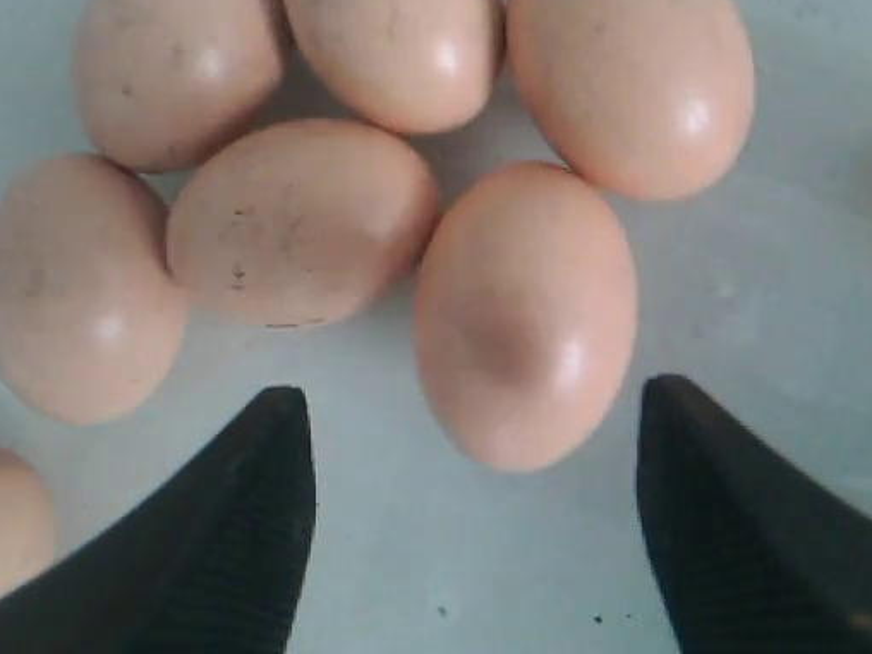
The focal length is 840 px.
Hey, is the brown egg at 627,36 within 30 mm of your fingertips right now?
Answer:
no
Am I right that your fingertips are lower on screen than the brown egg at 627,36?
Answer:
yes
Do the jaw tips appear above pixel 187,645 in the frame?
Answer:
yes
